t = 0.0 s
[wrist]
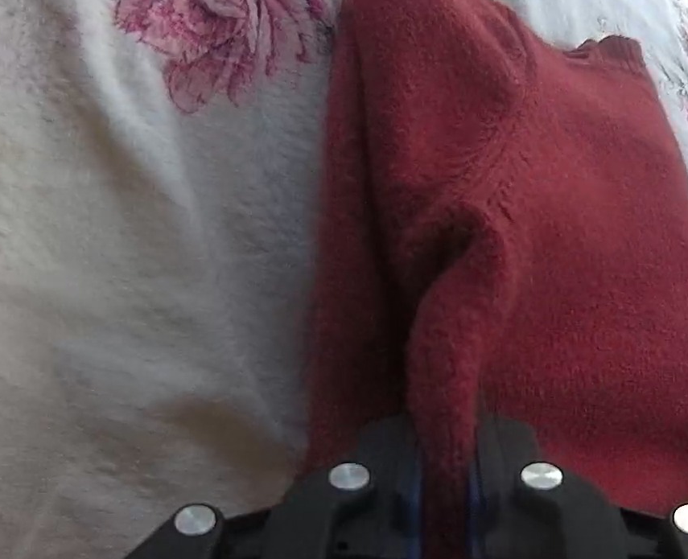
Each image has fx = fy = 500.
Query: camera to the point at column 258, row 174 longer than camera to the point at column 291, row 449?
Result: yes
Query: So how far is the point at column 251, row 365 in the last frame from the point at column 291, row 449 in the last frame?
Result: Roughly 2.8 centimetres in a straight line.
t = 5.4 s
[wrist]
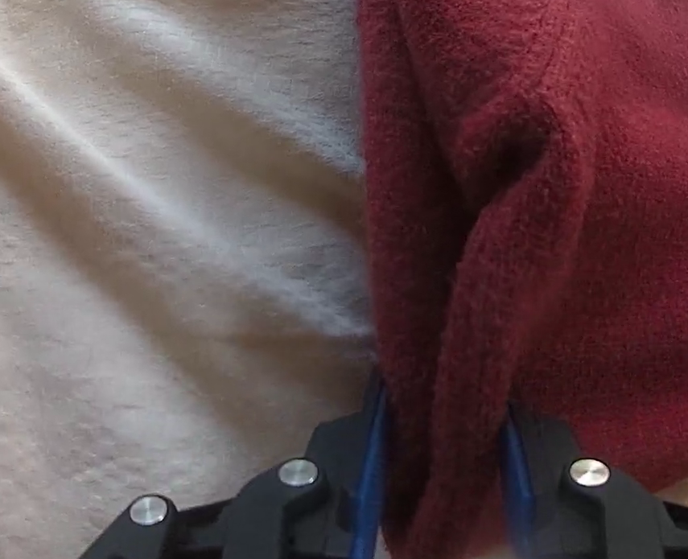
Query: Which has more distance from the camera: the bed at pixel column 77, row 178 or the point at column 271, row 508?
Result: The bed at pixel column 77, row 178 is further away.
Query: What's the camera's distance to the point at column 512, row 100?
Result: Its depth is about 9.7 centimetres.
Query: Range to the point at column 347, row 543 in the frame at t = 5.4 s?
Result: Estimated at 6.8 centimetres.
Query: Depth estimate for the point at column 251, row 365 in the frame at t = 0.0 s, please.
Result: 14.9 centimetres from the camera.
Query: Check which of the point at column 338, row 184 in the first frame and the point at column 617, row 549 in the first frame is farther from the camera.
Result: The point at column 338, row 184 in the first frame is more distant.
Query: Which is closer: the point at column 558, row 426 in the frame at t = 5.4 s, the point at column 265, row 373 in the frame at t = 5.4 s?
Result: Going with the point at column 558, row 426 in the frame at t = 5.4 s.
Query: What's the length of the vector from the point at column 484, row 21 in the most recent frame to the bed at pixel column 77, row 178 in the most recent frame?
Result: Close to 11.4 centimetres.
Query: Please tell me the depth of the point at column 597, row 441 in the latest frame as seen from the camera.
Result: About 11.8 centimetres.
